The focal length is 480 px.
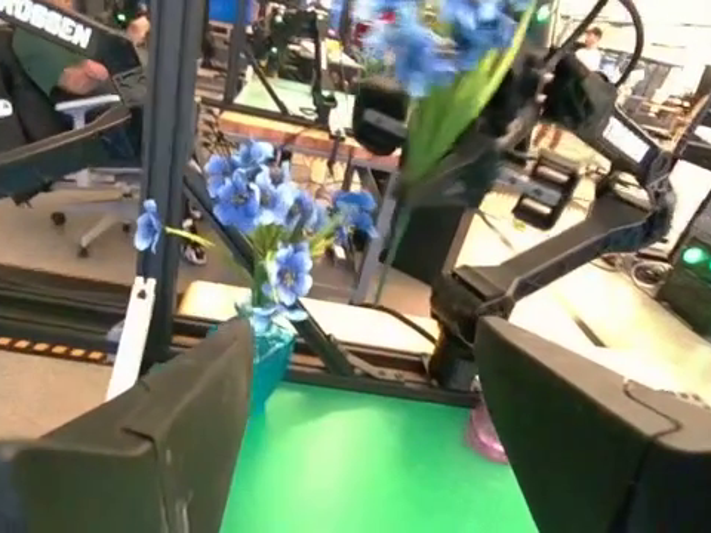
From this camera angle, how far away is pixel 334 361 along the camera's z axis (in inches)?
21.66

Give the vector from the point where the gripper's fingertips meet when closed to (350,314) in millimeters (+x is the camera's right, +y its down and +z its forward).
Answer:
(-10, 51, 586)

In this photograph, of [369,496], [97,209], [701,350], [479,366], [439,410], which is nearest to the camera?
[479,366]

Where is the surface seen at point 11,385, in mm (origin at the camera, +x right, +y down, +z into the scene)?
(-348, 121, 452)

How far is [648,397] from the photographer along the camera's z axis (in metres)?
0.07

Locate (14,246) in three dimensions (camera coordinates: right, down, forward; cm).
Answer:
(-155.5, -9.1, 204.0)

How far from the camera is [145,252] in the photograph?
46.8cm

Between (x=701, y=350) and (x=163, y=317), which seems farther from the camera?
(x=701, y=350)

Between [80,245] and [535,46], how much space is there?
7.532 feet

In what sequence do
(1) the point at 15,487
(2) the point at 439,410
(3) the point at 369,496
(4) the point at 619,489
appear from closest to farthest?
1. (1) the point at 15,487
2. (4) the point at 619,489
3. (3) the point at 369,496
4. (2) the point at 439,410

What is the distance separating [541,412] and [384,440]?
0.46 metres

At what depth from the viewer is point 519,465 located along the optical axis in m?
0.09

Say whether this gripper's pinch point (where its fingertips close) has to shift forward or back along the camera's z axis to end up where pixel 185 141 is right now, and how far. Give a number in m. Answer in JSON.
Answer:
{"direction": "forward", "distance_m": 0.312}

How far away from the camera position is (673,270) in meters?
3.39

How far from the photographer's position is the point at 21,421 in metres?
0.42

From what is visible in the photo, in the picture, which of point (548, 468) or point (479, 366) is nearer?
point (548, 468)

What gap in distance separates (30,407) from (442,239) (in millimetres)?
2293

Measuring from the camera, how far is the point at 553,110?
453 millimetres

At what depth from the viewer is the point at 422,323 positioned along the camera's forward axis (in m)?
0.71

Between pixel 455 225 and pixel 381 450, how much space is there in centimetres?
212.2

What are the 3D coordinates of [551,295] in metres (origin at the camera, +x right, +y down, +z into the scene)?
(1.190, 0.176, 3.054)

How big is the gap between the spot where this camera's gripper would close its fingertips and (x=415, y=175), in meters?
0.27

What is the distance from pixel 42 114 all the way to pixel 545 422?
2.19m

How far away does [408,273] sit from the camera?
2.72m

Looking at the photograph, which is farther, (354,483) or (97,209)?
(97,209)

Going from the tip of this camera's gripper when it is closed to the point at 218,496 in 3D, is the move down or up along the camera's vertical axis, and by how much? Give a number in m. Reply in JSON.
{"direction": "down", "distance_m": 0.022}

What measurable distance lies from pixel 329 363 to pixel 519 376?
475 mm
